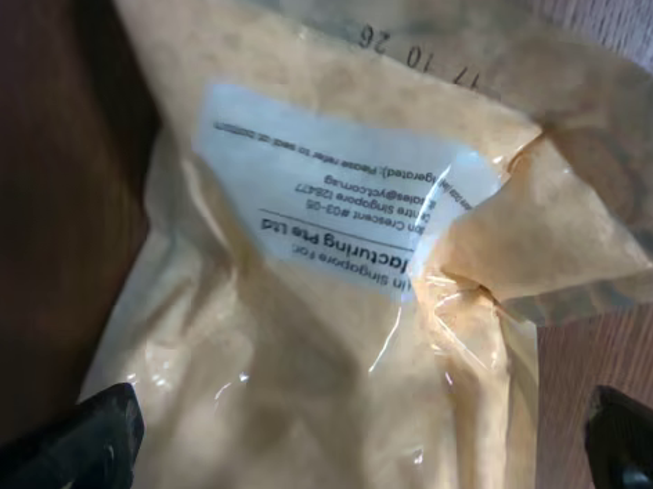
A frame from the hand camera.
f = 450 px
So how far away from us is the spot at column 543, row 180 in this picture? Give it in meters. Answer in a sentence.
The depth of the spot at column 543, row 180 is 0.092 meters.
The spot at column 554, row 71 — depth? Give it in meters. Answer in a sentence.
In camera coordinates, the spot at column 554, row 71 has a depth of 0.083 meters.
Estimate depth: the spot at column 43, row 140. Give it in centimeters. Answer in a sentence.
The z-distance from the camera to the spot at column 43, row 140 is 12.5 centimeters.
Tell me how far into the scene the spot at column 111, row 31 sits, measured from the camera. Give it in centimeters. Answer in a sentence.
Relative to the camera, the spot at column 111, row 31 sits at a depth of 11.7 centimeters.
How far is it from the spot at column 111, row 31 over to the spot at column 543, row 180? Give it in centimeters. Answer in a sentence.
The spot at column 111, row 31 and the spot at column 543, row 180 sit about 11.1 centimeters from each other.
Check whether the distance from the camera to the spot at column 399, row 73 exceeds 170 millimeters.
no
